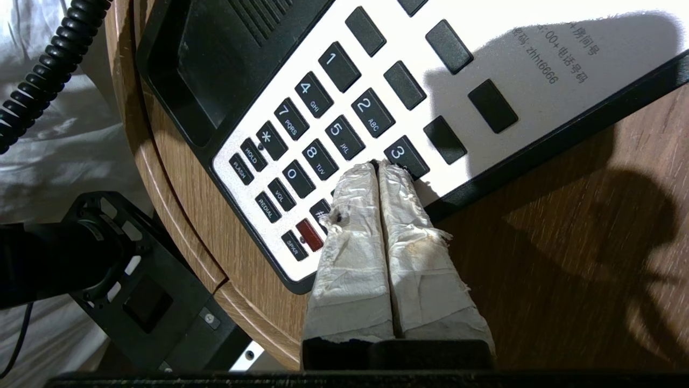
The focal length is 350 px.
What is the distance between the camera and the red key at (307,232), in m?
0.157 metres

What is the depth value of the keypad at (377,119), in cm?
11.8 centimetres

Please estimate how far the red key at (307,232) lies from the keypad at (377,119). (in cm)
6.4 centimetres

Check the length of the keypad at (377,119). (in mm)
14 millimetres

